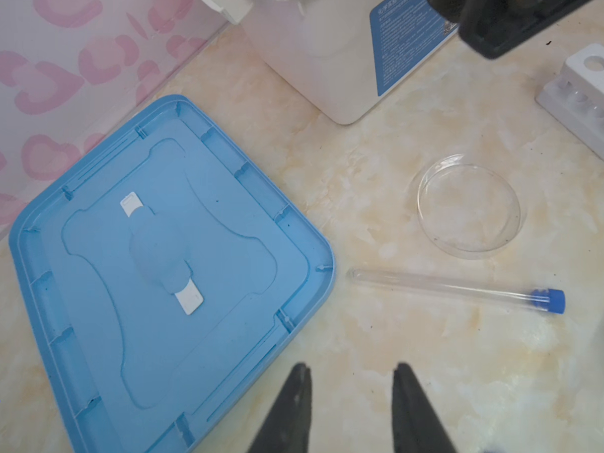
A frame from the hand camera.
Q1. So in this shot, is the bin at (322, 44) right or left of the petri dish at (468, 206)?
A1. Left.

Q2. Does the gripper overshoot the petri dish at (468, 206) with its fingertips when it advances 10 inches in its pointing direction?
A2. Yes.

Q3. Using the bin at (322, 44) as the anchor, say whether the test tube is right or left of it in the image.
A3. Right.

Q4. In this photo, which way must the test tube travel vertically to reach the petri dish at (468, 206): up or down?
A4. Up.

Q5. To drag the bin at (322, 44) across to the test tube, does it go up or down in the image?
A5. Down.

Q6. Picture the gripper moving 18 inches forward the way it points: would its fingertips end up short of the bin at (322, 44)?
A6. No.

